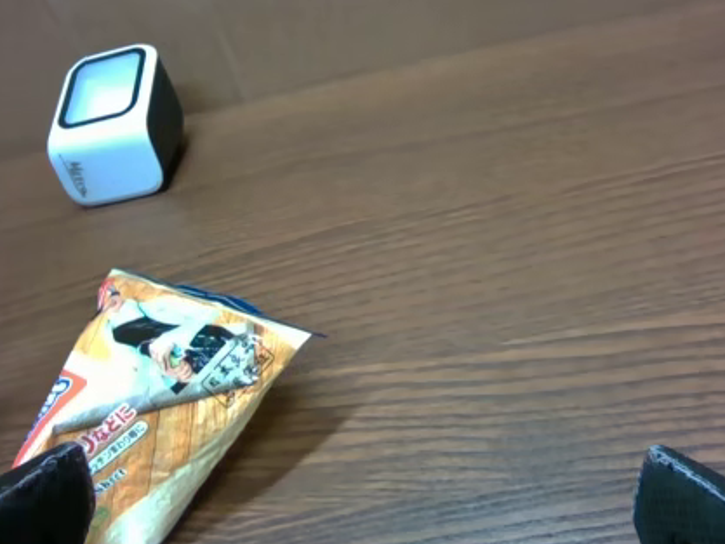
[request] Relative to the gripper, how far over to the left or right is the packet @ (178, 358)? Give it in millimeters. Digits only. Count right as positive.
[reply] -71
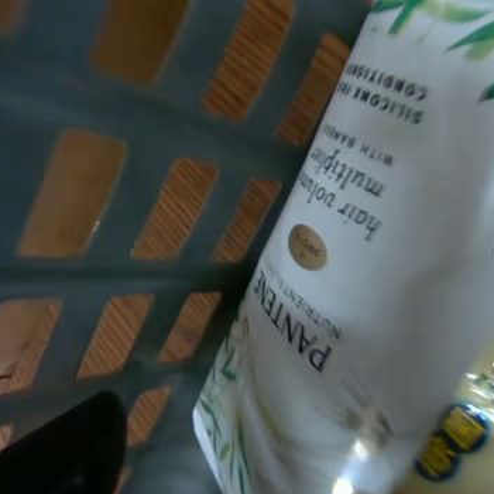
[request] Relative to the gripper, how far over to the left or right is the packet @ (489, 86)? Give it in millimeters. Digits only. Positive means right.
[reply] 28
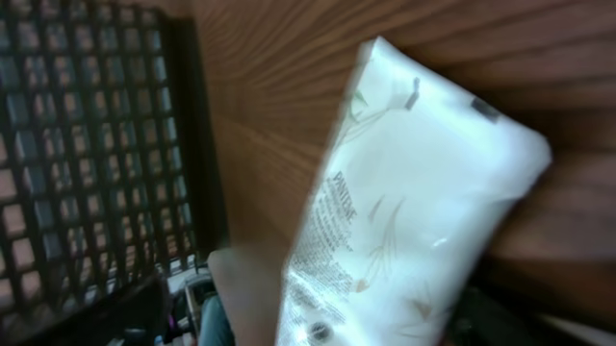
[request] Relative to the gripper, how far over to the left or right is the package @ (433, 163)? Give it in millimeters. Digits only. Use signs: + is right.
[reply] 31
